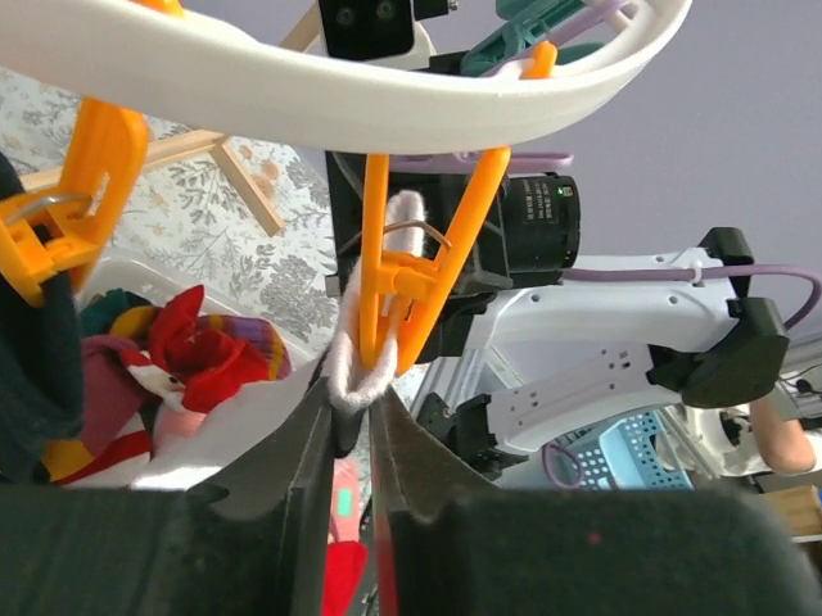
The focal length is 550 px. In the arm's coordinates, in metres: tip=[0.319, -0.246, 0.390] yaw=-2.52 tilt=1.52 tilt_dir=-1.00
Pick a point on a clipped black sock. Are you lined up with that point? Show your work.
Clipped black sock: pixel (12, 340)
Going straight down, the gripper lands at: (352, 383)
Error right in the image ≈ -0.072 m
Error up in the image ≈ 0.030 m
Image right, in the arm's axes = (cos(yaw), sin(yaw)) = (cos(-2.52), sin(-2.52)) = (-0.813, -0.582)
Image up, in the arm's axes = (-sin(yaw), cos(yaw)) = (0.582, -0.813)
Move = error right * image right + error up * image up = -0.072 * (-0.813, -0.582) + 0.030 * (0.582, -0.813) = (0.076, 0.018) m
New position = tip + move = (0.319, -0.246) + (0.076, 0.018) = (0.395, -0.228) m
Length of the move = sqrt(0.076^2 + 0.018^2) = 0.078 m
Lined up (within 0.02 m)? 0.078 >= 0.02, so no
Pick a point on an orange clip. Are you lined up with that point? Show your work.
Orange clip: pixel (409, 288)
Going straight down, the gripper lands at: (352, 383)
Error right in the image ≈ -0.010 m (measured parallel to the ground, though from here the point appears right of the landing spot)
Error up in the image ≈ 0.008 m
Image right, in the arm's axes = (cos(yaw), sin(yaw)) = (cos(-2.52), sin(-2.52)) = (-0.813, -0.582)
Image up, in the arm's axes = (-sin(yaw), cos(yaw)) = (0.582, -0.813)
Move = error right * image right + error up * image up = -0.010 * (-0.813, -0.582) + 0.008 * (0.582, -0.813) = (0.013, -0.001) m
New position = tip + move = (0.319, -0.246) + (0.013, -0.001) = (0.332, -0.247) m
Length of the move = sqrt(0.013^2 + (-0.001)^2) = 0.013 m
Lined up (within 0.02 m)? 0.013 < 0.02, so yes
